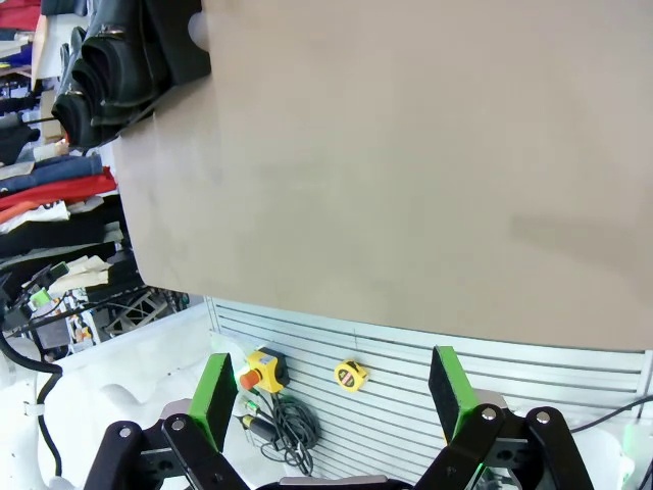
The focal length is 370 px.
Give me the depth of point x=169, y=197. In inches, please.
That's 27.0 inches.
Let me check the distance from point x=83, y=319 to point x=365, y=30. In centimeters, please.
297.4 centimeters
